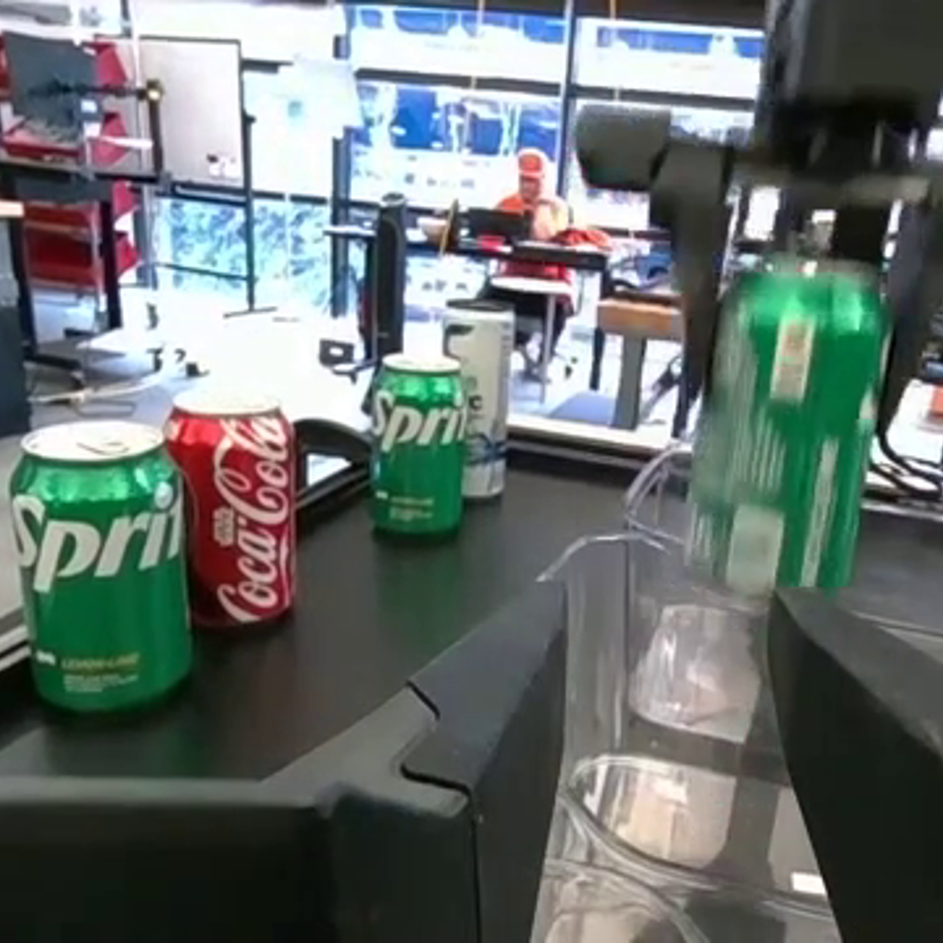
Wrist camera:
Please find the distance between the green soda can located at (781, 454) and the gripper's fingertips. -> 0.205 m
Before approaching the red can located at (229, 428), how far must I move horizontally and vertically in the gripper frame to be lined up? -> left 0.210 m and down 0.074 m
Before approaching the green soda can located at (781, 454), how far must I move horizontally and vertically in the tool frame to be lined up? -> right 0.056 m and down 0.040 m
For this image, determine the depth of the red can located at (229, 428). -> 0.458 m
